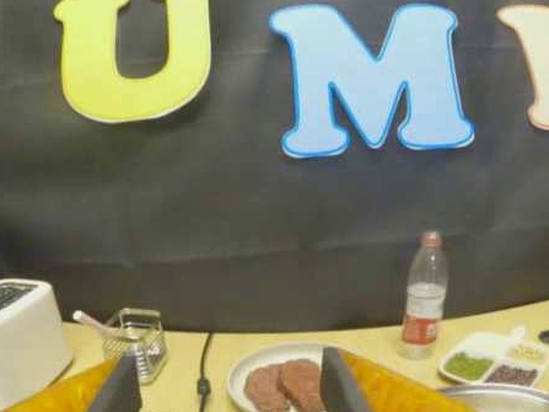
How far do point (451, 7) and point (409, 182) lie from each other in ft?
1.38

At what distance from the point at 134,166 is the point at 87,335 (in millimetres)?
411

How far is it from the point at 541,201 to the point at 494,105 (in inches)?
9.38

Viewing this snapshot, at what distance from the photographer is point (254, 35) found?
66.0cm

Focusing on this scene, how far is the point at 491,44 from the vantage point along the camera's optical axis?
2.128ft

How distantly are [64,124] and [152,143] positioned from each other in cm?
18.8

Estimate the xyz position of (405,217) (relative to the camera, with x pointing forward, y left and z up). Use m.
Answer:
(0.703, -0.246, -0.025)

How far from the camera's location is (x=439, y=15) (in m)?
0.65

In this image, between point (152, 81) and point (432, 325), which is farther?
point (152, 81)

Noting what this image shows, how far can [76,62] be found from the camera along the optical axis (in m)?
0.65

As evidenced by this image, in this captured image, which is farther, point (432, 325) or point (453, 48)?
point (453, 48)

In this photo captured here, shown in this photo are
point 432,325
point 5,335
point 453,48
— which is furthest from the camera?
point 453,48

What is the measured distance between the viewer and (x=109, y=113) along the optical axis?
0.67 meters

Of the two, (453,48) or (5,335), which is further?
(453,48)

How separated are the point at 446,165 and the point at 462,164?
34mm

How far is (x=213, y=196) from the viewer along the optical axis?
0.70 meters

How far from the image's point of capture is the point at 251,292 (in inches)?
28.83

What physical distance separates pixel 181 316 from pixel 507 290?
2.220ft

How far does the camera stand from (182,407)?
1.619ft

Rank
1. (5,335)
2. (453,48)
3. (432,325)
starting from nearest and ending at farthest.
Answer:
(5,335) → (432,325) → (453,48)

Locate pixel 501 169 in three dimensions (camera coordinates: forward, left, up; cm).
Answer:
(67.3, -44.8, 7.5)

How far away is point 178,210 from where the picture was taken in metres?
0.70

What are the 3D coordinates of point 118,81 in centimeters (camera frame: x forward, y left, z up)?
(65.8, 28.7, 26.5)
